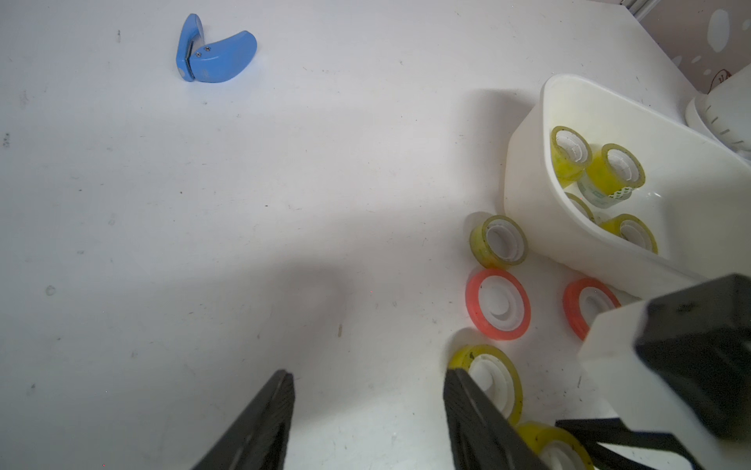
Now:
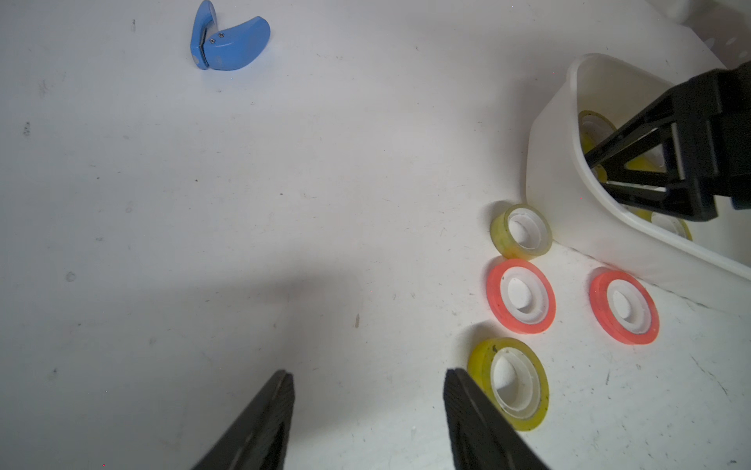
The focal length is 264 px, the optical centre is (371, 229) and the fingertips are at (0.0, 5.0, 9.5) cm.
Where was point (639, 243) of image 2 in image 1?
[607, 254]
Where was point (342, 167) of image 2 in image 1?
[327, 178]
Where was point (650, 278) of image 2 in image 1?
[619, 286]
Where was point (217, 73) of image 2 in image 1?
[203, 85]
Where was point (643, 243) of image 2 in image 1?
[611, 254]
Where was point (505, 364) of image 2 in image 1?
[482, 370]
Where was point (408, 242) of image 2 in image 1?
[390, 252]
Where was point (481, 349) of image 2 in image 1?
[459, 356]
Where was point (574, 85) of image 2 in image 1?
[546, 103]
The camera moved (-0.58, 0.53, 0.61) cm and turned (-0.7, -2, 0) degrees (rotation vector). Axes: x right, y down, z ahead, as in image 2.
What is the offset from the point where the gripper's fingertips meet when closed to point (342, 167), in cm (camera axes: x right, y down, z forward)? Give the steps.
In image 1: (327, 178)
Lens distortion: small
Without the rotation = (327, 178) rotated by (0.7, 2, 0) degrees = (336, 175)
Parallax in y = 175 − 167 = 8 px, too small to triangulate
Depth by eye ≈ 21.7 cm
Right of the camera ≈ -2.3 cm
Down from the camera ≈ -4.8 cm
From the fingertips = (right, down, depth) − fingertips = (-2.3, -4.8, 21.7) − (0.0, 5.0, 9.5) = (-2.3, -9.8, 12.2) cm
Between the fingers? no
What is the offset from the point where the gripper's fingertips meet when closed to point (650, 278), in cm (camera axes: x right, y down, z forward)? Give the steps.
In image 1: (619, 286)
Lens distortion: small
Without the rotation = (619, 286) rotated by (0.7, 2, 0) degrees = (636, 285)
Parallax in x = 636 − 650 = -14 px
Pixels from centre = 636 − 371 = 265 px
Depth = (focal length × move right − pixels from centre × move ahead) ÷ parallax = (264 × (-0.58) − 265 × 0.61) ÷ (-14) = (-153.12 − 161.65) ÷ (-14) = -314.77 ÷ (-14) = 22.5 cm
Right of the camera ≈ 24.0 cm
Down from the camera ≈ 3.9 cm
From the fingertips = (right, down, depth) − fingertips = (24.0, 3.9, 22.5) − (0.0, 5.0, 9.5) = (24.0, -1.1, 13.0) cm
Between the fingers? no
